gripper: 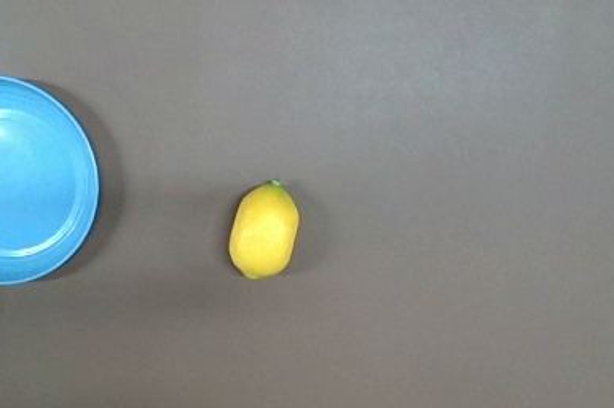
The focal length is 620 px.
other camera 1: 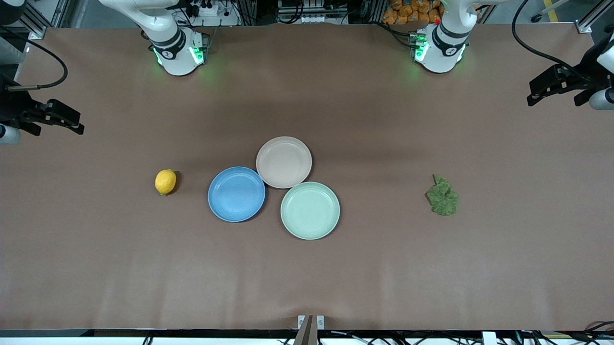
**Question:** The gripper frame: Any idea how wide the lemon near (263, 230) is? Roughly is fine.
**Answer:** 6cm.

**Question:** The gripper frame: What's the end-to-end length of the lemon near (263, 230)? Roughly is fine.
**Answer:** 9cm.

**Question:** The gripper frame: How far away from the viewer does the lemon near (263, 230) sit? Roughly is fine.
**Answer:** 54cm.

